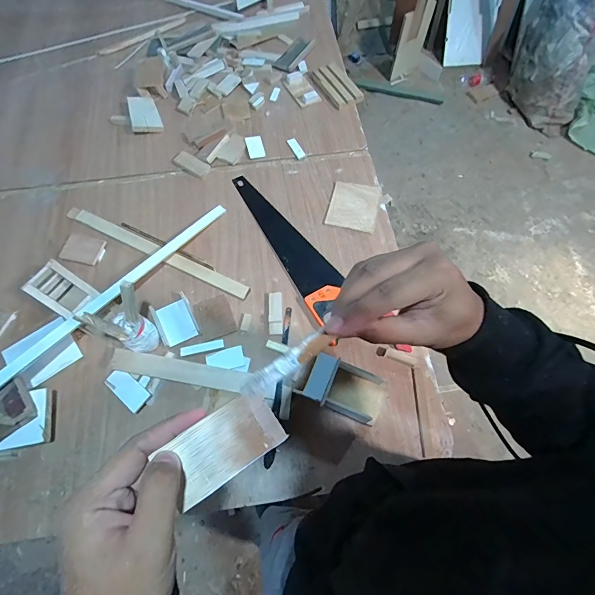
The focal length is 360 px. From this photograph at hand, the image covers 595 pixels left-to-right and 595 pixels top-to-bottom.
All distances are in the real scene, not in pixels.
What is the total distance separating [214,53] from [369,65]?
5.273 ft

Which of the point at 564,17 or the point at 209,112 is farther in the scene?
the point at 564,17

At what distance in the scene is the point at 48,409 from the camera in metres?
0.673

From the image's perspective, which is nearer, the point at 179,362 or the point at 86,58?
the point at 179,362

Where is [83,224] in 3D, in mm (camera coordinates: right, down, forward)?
(-520, -178, 877)

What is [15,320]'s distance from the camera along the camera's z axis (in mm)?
781

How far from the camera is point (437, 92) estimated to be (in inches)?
85.94

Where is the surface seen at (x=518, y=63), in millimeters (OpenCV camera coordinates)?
(1259, -1332, 2054)

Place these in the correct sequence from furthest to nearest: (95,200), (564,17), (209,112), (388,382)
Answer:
(564,17) > (209,112) > (95,200) > (388,382)

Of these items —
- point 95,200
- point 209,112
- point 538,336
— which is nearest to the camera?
point 538,336

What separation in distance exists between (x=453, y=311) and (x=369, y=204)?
674 mm

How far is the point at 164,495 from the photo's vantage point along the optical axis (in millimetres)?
202

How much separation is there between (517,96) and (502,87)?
0.120 meters

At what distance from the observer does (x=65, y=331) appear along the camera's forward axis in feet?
2.458

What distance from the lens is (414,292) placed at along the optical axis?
0.804ft

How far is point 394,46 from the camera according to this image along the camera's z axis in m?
2.384

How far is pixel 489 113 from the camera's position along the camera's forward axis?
2135 mm

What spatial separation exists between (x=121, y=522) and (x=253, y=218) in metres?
0.762

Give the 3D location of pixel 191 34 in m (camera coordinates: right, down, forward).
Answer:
(-0.349, -0.867, 1.192)

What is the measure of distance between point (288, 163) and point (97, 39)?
2.746 ft

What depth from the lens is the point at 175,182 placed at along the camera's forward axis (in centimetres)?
94.6

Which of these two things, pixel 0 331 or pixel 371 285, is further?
pixel 0 331

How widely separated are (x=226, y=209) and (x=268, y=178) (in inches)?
5.56
